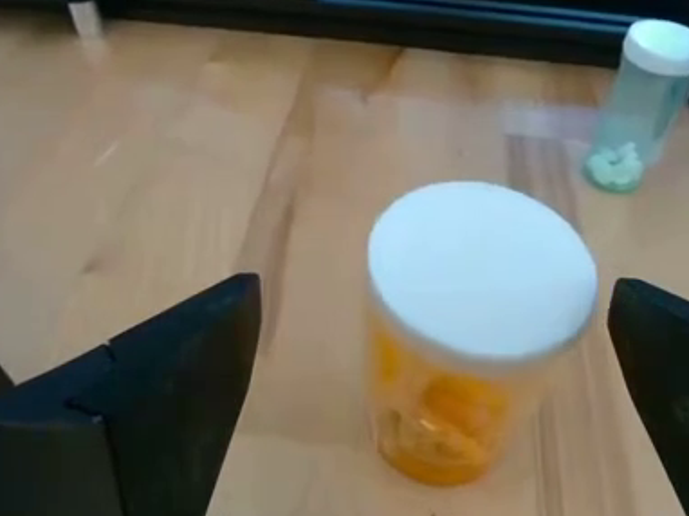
Tell me the sideways offset of the small teal bottle near (641, 103) relative to the end effector. Answer: right: 8.0 cm
